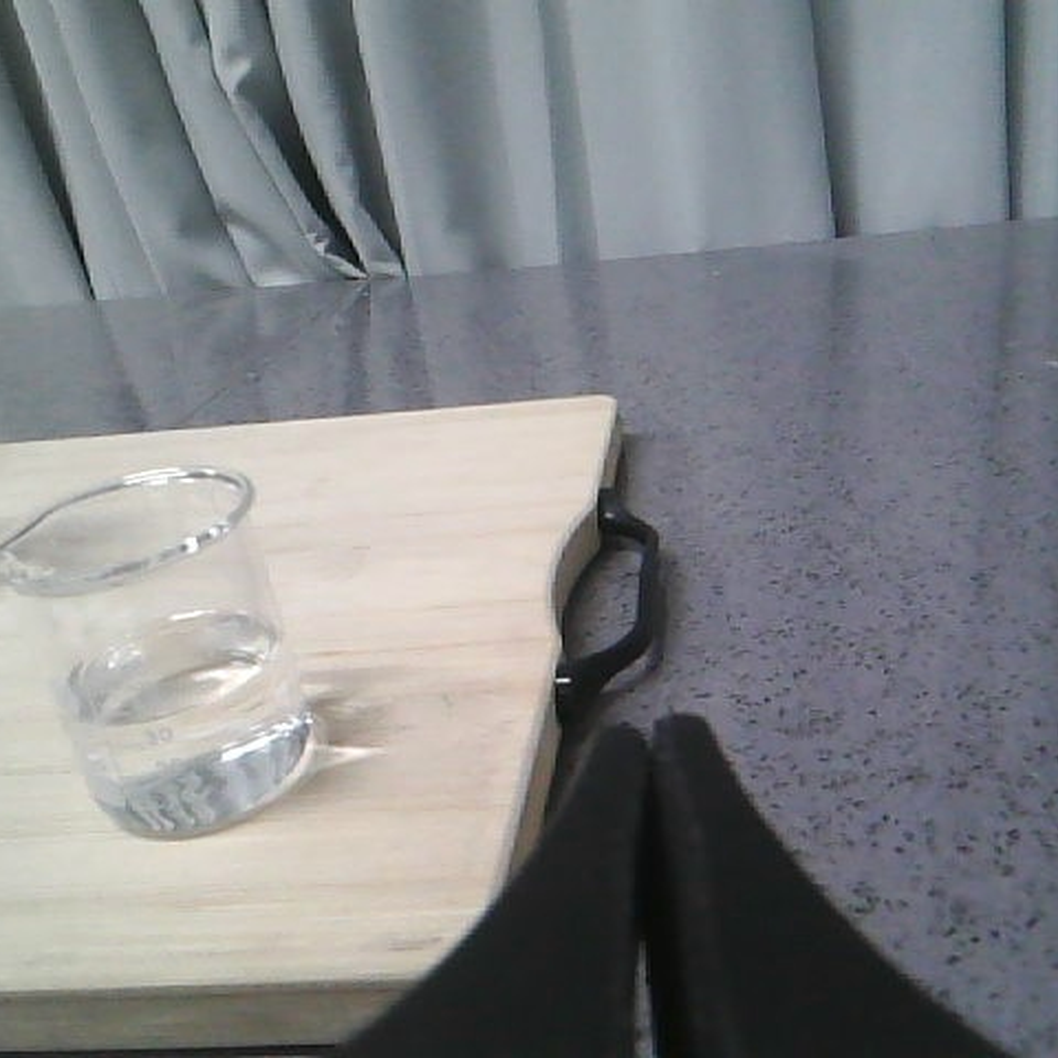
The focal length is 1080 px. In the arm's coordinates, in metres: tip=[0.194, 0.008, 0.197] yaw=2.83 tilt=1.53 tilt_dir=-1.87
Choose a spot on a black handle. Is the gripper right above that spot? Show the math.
Black handle: pixel (613, 598)
Spot straight below the gripper: below the picture
Error right in the picture ~ -0.024 m
Error up in the picture ~ 0.186 m
Picture right, in the arm's axes = (cos(yaw), sin(yaw)) = (cos(2.83), sin(2.83)) = (-0.952, 0.307)
Picture up, in the arm's axes = (-sin(yaw), cos(yaw)) = (-0.307, -0.952)
Move = error right * picture right + error up * picture up = -0.024 * (-0.952, 0.307) + 0.186 * (-0.307, -0.952) = (-0.034, -0.184) m
New position = tip + move = (0.194, 0.008) + (-0.034, -0.184) = (0.160, -0.176) m
Distance to move = sqrt((-0.034)**2 + (-0.184)**2) = 0.187 m
Lined up (within 0.02 m)? 0.187 >= 0.02, so no
